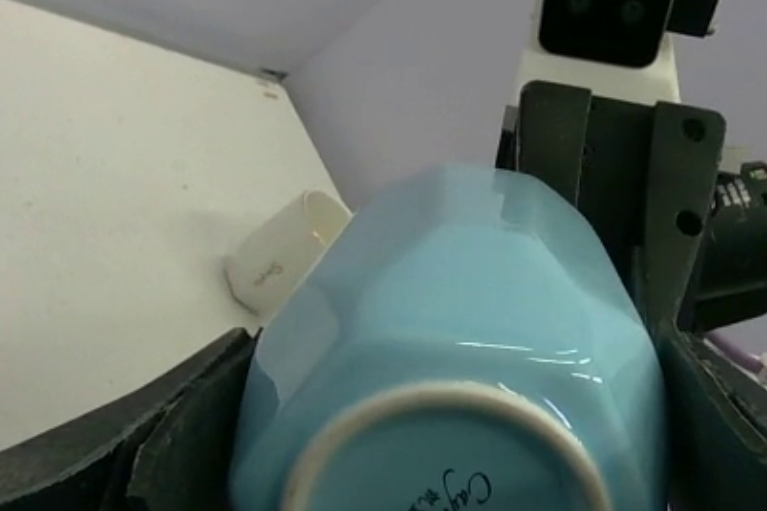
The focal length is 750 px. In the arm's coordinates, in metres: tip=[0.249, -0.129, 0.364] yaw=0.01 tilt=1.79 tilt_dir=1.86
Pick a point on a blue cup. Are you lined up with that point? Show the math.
Blue cup: at (448, 479)
Spot straight below the gripper: (450, 349)
Offset right in the image ≈ -0.011 m
Offset up in the image ≈ -0.049 m
Image right, in the arm's axes = (cos(yaw), sin(yaw)) = (cos(0.01), sin(0.01)) = (1.000, 0.010)
Image up, in the arm's axes = (-sin(yaw), cos(yaw)) = (-0.010, 1.000)
Move = offset right * image right + offset up * image up = -0.011 * (1.000, 0.010) + (-0.049) * (-0.010, 1.000) = (-0.011, -0.049) m
Target = tip + move = (0.249, -0.129) + (-0.011, -0.049) = (0.238, -0.178) m
Length of the move = sqrt((-0.011)^2 + (-0.049)^2) = 0.050 m
Lined up (within 0.02 m)? 0.050 >= 0.02, so no
